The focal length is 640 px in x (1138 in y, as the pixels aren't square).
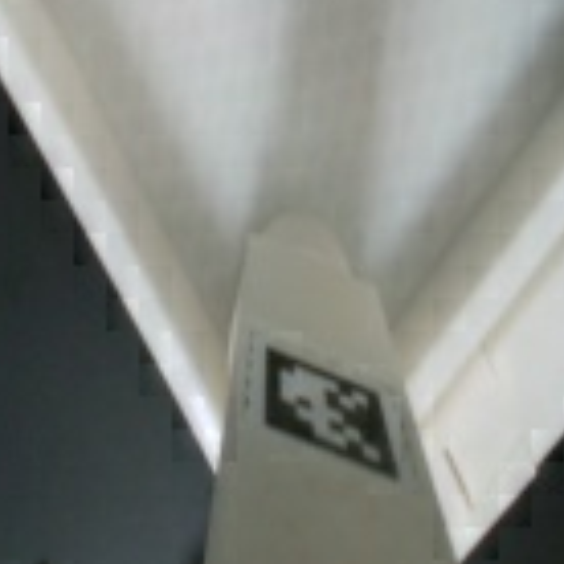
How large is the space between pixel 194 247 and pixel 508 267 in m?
0.083

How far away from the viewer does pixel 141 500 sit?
0.193m

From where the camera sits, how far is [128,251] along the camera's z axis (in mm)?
156

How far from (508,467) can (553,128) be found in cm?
4.8

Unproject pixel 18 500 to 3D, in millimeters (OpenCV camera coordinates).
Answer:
(-79, 37, 193)

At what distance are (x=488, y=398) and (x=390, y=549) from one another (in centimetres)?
8.3

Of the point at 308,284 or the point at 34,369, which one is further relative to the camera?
the point at 34,369

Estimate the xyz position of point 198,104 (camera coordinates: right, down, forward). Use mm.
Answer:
(-23, -27, 174)

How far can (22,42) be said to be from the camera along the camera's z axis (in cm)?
14.9

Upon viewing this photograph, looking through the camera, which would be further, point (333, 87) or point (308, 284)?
point (333, 87)

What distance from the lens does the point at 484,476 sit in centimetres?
16.0

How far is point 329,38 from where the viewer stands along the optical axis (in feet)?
0.562

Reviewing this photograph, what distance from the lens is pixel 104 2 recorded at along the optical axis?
17.1cm

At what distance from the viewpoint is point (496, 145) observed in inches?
6.84

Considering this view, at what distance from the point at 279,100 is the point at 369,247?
3.4cm

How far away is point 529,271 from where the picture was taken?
0.156 m

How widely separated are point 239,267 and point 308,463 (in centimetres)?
9.1

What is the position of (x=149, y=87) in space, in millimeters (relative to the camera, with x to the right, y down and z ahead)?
(-36, -29, 174)

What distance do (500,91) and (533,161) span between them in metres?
0.016

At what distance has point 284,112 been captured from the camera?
0.571 ft
